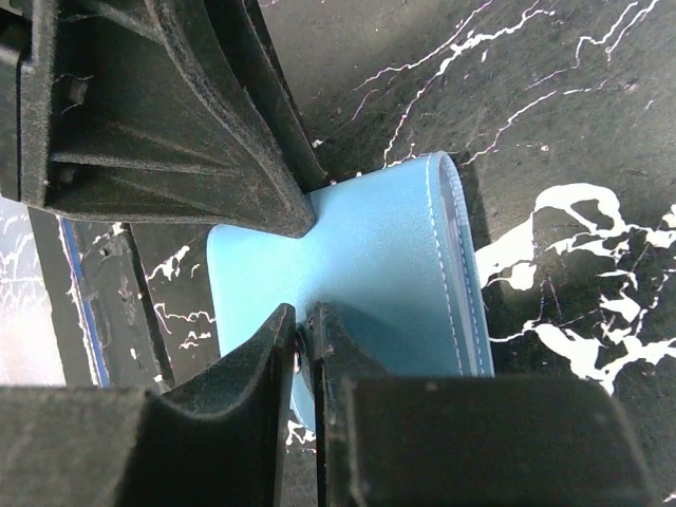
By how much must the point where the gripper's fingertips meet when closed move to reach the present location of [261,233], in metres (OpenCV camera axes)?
(-0.016, -0.026, 0.017)

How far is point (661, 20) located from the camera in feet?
0.362

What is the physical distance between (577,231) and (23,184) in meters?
0.142

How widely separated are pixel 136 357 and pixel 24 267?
0.171 metres

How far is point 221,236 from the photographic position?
0.179 metres

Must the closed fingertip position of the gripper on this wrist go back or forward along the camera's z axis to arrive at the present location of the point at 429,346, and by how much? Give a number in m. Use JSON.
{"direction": "back", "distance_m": 0.018}

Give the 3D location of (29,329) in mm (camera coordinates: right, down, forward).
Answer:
(-254, 62, 365)

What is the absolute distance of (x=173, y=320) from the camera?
0.780 feet

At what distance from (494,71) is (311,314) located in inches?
3.67

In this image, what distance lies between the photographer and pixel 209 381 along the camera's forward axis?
0.081 metres

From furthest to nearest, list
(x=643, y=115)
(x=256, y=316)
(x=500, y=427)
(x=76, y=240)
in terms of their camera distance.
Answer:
(x=76, y=240), (x=256, y=316), (x=643, y=115), (x=500, y=427)

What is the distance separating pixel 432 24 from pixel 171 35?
91 millimetres

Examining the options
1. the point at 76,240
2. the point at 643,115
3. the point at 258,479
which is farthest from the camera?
the point at 76,240

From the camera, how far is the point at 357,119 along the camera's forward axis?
163 mm

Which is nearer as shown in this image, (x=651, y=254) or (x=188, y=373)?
(x=651, y=254)

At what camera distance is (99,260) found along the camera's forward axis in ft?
0.944

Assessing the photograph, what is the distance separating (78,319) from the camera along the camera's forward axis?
30.4cm

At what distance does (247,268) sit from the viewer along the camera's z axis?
17.0 cm

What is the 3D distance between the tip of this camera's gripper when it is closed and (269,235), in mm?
32

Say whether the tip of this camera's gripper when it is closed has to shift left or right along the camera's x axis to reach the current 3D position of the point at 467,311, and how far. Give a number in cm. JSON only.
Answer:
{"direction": "right", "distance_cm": 4.9}

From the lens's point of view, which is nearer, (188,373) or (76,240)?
(188,373)

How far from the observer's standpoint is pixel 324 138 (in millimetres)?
172

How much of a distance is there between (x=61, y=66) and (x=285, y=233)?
0.081 m

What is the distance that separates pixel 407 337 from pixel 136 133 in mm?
92

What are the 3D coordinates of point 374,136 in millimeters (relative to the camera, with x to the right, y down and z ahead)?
(13, -40, 159)

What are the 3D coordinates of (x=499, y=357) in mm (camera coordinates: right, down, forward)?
(48, 31, 137)
